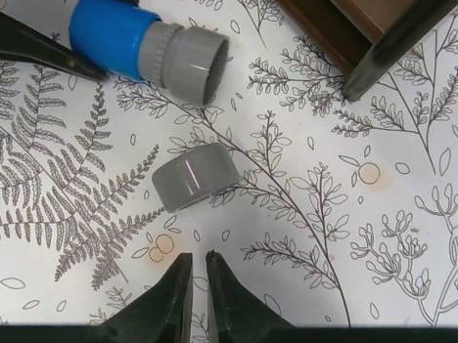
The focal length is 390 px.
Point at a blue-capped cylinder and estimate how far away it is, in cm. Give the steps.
Position in the image: (122, 37)
Endpoints: (71, 23), (222, 74)
Span in pixels = √((222 - 71)² + (74 - 23)²) = 159 px
True span ≈ 6.4 cm
Depth = focal length · true span / span in pixels = 390 · 6.4 / 159 = 15.7 cm
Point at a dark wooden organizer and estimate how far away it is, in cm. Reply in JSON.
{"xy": [364, 18], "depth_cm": 12.1}
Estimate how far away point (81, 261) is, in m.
0.178
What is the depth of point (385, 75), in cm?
16.2
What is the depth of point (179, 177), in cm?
14.3
